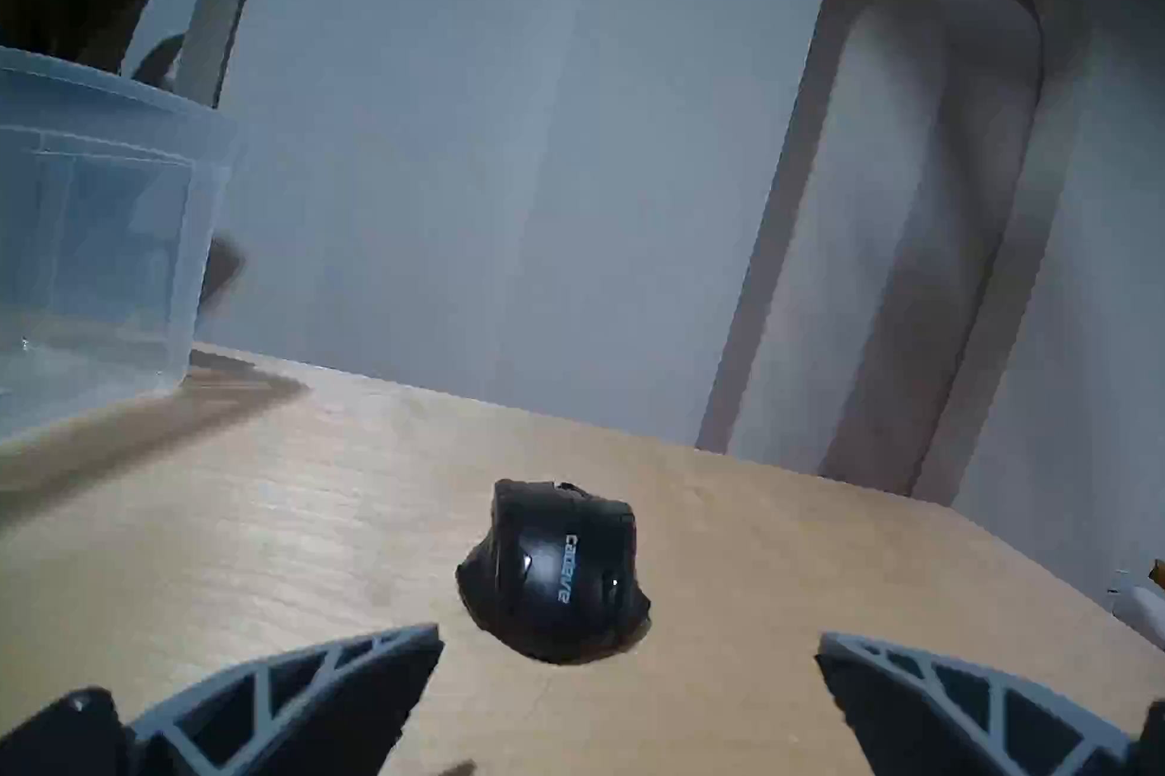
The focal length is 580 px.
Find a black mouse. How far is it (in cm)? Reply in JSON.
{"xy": [557, 570], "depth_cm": 19.8}
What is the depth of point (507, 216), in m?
1.353
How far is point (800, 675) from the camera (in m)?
0.218
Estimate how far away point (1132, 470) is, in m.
1.685
